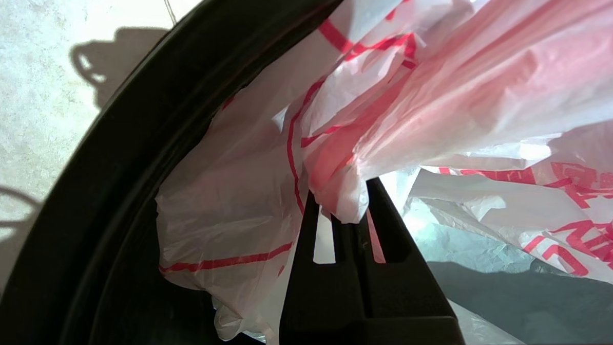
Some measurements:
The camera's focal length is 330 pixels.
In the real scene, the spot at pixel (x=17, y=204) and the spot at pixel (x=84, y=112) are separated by 9.2cm, point to point.
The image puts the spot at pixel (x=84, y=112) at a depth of 27.8cm.
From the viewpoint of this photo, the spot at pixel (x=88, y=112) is 27.9cm away.
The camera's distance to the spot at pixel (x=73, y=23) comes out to 26.0cm.
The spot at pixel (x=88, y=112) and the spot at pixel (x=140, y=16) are 9.1cm apart.
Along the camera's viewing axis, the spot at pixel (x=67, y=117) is 27.3cm out.
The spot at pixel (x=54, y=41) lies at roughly 25.8cm from the camera.
